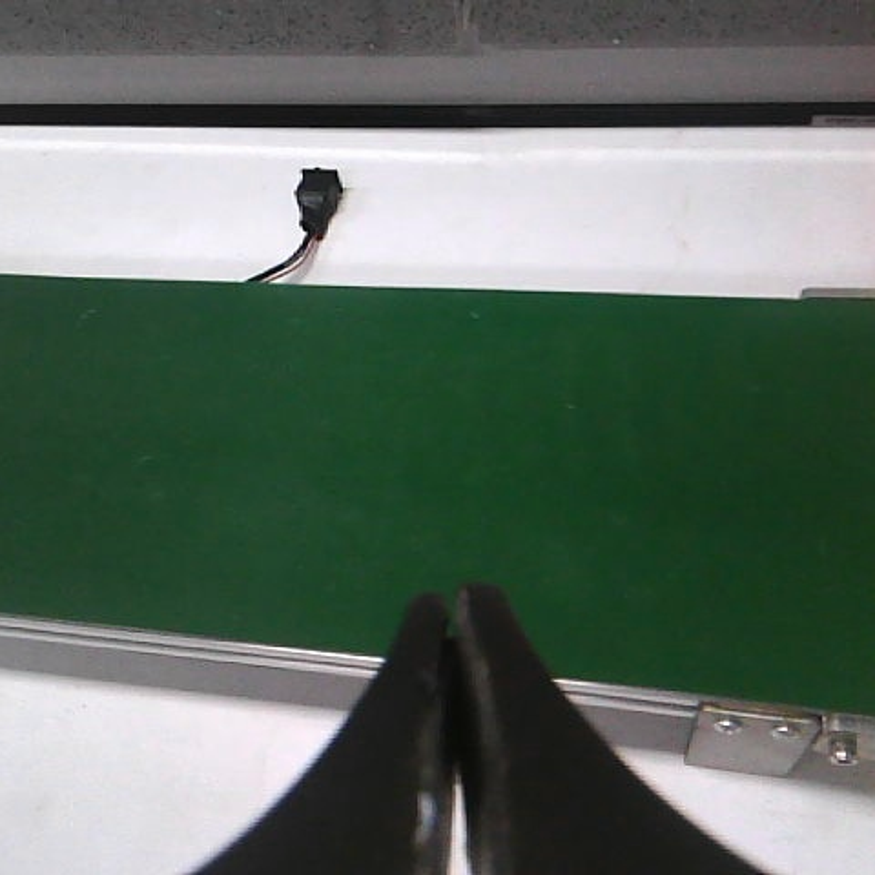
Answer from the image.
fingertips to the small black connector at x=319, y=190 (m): 0.398
